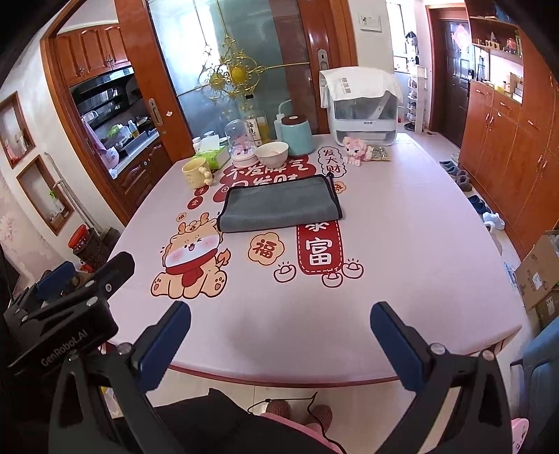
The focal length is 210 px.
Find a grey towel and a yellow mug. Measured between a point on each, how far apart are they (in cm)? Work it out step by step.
Grey towel: pixel (305, 200), depth ≈ 52.5 cm
Yellow mug: pixel (196, 172), depth ≈ 64.5 cm
Offset across the image ≈ 36.2 cm
Depth offset = 64.5 - 52.5 = 12.0 cm
Straight-line distance = sqrt(offset across the image^2 + depth offset^2) = sqrt(36.2^2 + 12.0^2) = 38.1 cm
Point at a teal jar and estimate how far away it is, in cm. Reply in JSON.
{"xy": [296, 128], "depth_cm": 63.5}
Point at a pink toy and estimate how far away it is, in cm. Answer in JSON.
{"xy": [356, 148], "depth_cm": 58.7}
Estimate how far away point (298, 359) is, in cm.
30.2
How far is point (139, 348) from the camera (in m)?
0.068
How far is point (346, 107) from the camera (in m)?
0.599
